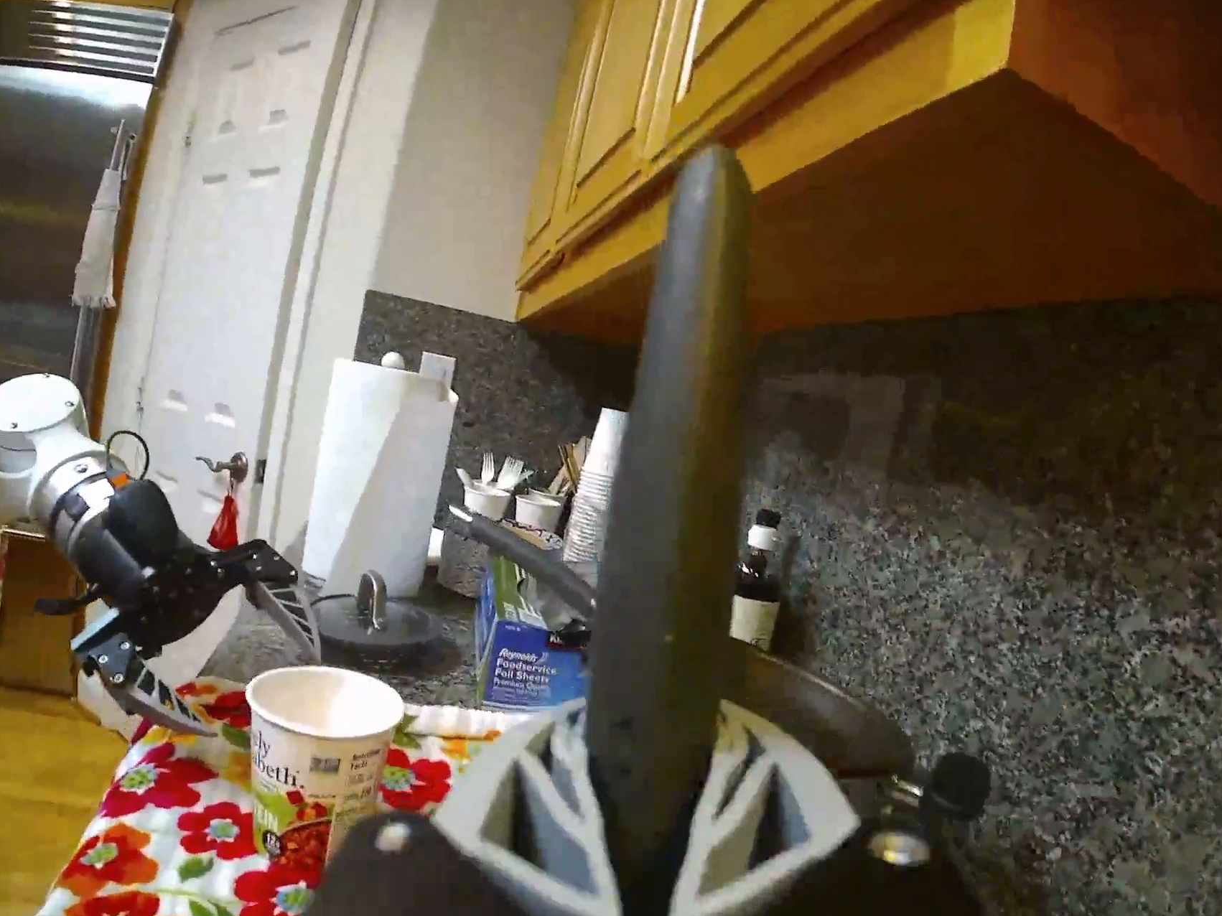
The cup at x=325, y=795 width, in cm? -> Somewhere near 7.2 cm.
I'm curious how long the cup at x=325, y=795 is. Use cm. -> Maybe 11.6 cm.
